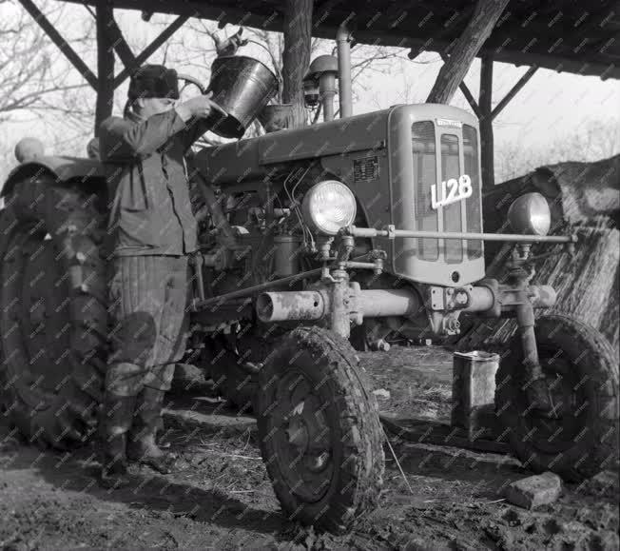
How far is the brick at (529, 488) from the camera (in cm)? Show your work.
Edges: (504, 498), (561, 481)
Real size ≈ 24.7 cm
Apparent size = √((561 - 504)² + (498 - 481)²) = 59 px
Focal length ≈ 730 px
Depth = focal length × real size / apparent size = 730 × 24.7 / 59 = 305.6 cm
